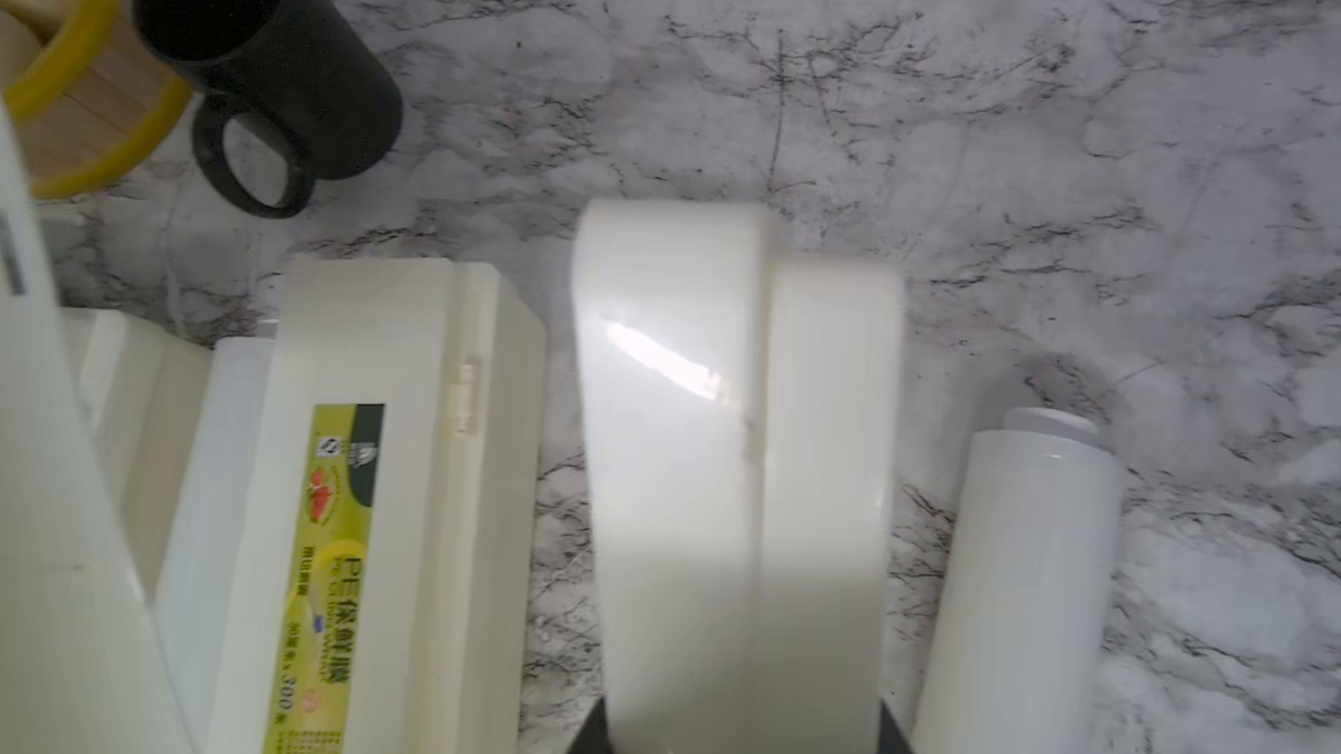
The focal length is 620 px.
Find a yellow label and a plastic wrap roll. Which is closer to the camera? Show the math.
Yellow label: at (321, 619), depth ≈ 23.9 cm
Plastic wrap roll: at (1035, 538), depth ≈ 26.6 cm
Depths: 23.9 < 26.6
Closer to the camera: yellow label
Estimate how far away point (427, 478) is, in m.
0.250
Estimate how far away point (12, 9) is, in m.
0.370
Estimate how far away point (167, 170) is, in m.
0.395
